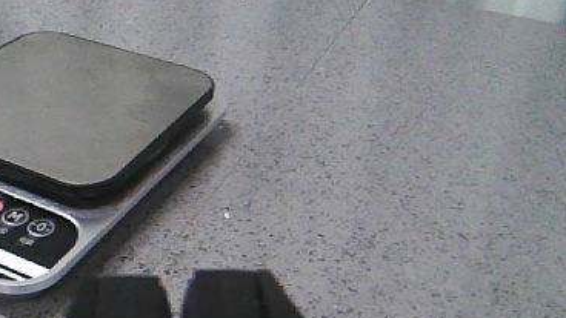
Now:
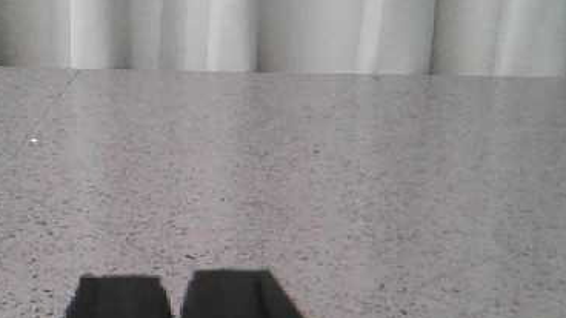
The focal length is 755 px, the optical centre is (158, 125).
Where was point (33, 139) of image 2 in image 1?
[320, 67]
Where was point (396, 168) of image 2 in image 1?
out of view
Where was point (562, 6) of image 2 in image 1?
out of view
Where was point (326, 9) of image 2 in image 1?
out of view
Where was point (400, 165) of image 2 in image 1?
out of view
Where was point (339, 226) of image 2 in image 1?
out of view
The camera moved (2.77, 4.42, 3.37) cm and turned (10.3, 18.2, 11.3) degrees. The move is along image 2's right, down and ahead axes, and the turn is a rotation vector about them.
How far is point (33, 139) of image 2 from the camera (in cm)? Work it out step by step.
Match in image 1: (320, 67)
Lens distortion: small
Corrected for the turn = (320, 67) rotated by (-10.3, -18.2, -11.3) degrees = (78, 197)
Shift in y = 197 - 139 = 58 px
Pixels from centre = 197 - 125 = 72 px
Depth = (focal length * move down - pixels from centre * move ahead) / shift = (755 * 4.42 - 72 * 3.37) / 58 = (3337.1 - 242.64) / 58 = 3094.46 / 58 = 53.4 cm
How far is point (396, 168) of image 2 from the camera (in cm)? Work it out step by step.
Match in image 1: out of view, so can't triangulate
Estimated depth: about 48.3 cm
